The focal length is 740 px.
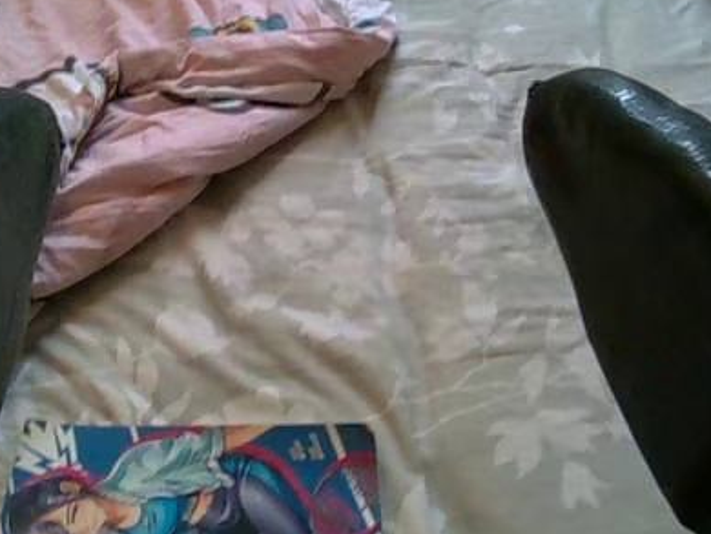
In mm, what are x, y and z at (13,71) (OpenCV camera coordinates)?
(-229, -131, 458)

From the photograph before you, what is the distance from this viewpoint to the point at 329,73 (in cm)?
47.3

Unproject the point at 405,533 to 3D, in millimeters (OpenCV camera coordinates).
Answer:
(20, 108, 307)

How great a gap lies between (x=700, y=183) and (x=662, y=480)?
1.23 inches

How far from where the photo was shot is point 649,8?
0.620 meters

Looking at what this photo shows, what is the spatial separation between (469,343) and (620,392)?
0.296 meters

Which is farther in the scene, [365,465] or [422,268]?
[422,268]

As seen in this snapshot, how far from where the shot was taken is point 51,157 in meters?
0.095

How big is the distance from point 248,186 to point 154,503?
20.4 cm

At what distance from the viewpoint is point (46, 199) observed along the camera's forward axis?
93 millimetres

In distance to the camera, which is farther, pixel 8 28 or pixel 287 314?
pixel 8 28

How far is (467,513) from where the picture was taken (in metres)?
0.320

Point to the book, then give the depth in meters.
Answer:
(195, 494), 0.298 meters

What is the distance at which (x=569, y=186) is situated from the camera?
0.090 m

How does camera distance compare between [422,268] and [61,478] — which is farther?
[422,268]

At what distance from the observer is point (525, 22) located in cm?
59.2

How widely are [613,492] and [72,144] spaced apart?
31.9 centimetres

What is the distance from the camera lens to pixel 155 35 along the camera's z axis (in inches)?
19.88
